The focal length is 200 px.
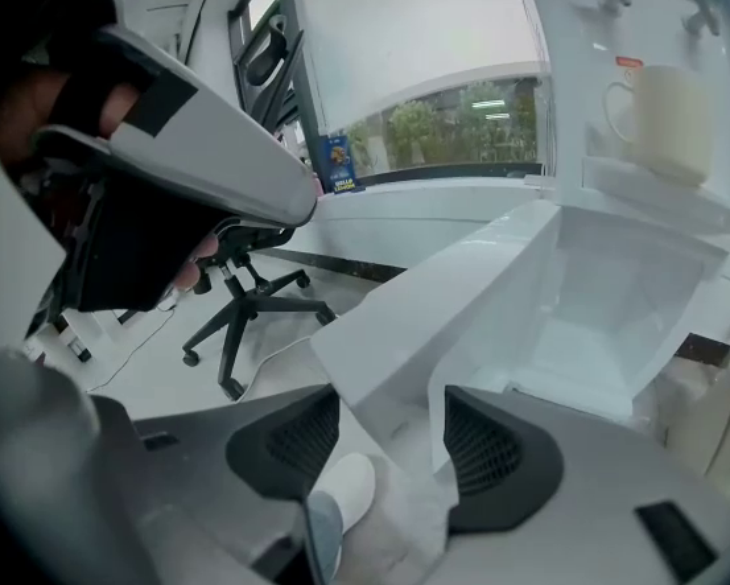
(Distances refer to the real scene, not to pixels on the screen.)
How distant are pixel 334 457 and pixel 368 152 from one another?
49.70 inches

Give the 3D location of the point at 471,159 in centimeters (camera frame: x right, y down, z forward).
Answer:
(42.5, -55.0, 64.7)

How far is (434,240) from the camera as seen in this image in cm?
59.9

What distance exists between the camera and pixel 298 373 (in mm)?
582

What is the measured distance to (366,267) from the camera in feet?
2.990

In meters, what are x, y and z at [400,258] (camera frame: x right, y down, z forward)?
(0.135, -0.131, 0.740)

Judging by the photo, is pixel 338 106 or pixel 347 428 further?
pixel 338 106

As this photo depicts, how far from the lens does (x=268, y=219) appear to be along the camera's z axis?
7.6cm

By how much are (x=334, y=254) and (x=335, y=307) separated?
0.322 m

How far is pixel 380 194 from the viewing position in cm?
64.3

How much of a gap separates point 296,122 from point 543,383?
1.822 metres

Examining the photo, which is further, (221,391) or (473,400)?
(221,391)

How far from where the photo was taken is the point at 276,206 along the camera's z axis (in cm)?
7.1

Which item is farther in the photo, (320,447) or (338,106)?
(338,106)

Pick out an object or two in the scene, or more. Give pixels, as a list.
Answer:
- cream mug (664, 116)
- cabinet door (413, 301)
- white shoe (347, 486)

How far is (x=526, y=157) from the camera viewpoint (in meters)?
0.505

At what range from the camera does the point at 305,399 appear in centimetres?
7.8
